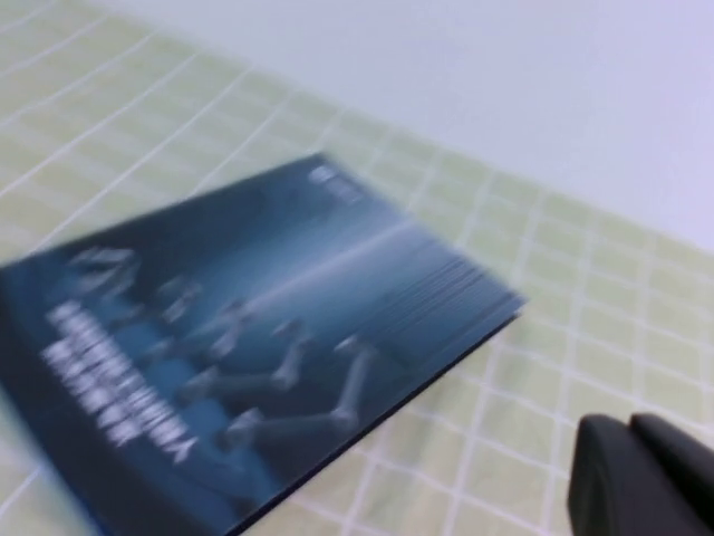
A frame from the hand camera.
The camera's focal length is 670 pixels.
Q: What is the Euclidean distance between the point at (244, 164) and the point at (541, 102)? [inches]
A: 9.9
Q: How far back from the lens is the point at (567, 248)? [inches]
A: 22.0
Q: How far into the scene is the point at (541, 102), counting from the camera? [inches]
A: 22.4
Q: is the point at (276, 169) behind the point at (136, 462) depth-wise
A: yep
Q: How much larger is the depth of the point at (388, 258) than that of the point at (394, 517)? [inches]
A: 5.2
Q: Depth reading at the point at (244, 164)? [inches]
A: 20.7
